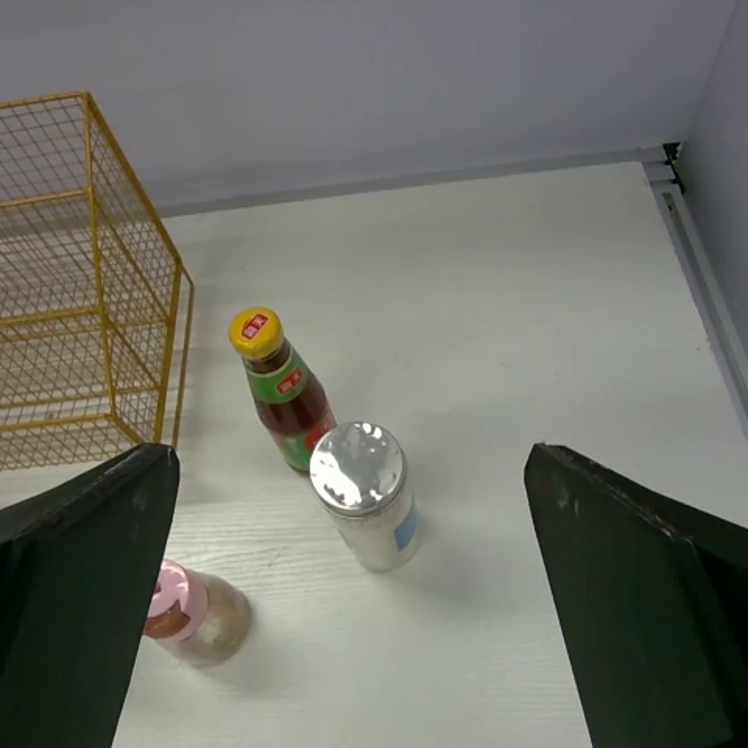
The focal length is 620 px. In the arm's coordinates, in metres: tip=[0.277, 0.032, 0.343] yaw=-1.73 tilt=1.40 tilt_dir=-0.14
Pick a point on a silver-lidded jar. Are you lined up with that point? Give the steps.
Silver-lidded jar: at (359, 474)
Going straight down, the gripper lands at: (423, 644)
Gap right in the picture ≈ -0.025 m
Gap up in the picture ≈ 0.075 m
Picture right, in the arm's axes = (cos(yaw), sin(yaw)) = (cos(-1.73), sin(-1.73)) = (-0.159, -0.987)
Picture up, in the arm's axes = (-sin(yaw), cos(yaw)) = (0.987, -0.159)
Move = gap right * picture right + gap up * picture up = -0.025 * (-0.159, -0.987) + 0.075 * (0.987, -0.159) = (0.078, 0.013) m
Goal = tip + move = (0.277, 0.032) + (0.078, 0.013) = (0.355, 0.045) m
Distance to move = sqrt(0.078^2 + 0.013^2) = 0.079 m
Lined up (within 0.02 m)? 0.079 >= 0.02, so no
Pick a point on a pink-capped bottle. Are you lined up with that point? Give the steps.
Pink-capped bottle: at (200, 614)
Going straight down, the gripper lands at: (423, 644)
Gap right in the picture ≈ -0.139 m
Gap up in the picture ≈ 0.010 m
Picture right, in the arm's axes = (cos(yaw), sin(yaw)) = (cos(-1.73), sin(-1.73)) = (-0.159, -0.987)
Picture up, in the arm's axes = (-sin(yaw), cos(yaw)) = (0.987, -0.159)
Move = gap right * picture right + gap up * picture up = -0.139 * (-0.159, -0.987) + 0.010 * (0.987, -0.159) = (0.032, 0.136) m
Goal = tip + move = (0.277, 0.032) + (0.032, 0.136) = (0.309, 0.168) m
Distance to move = sqrt(0.032^2 + 0.136^2) = 0.140 m
Lined up (within 0.02 m)? 0.140 >= 0.02, so no
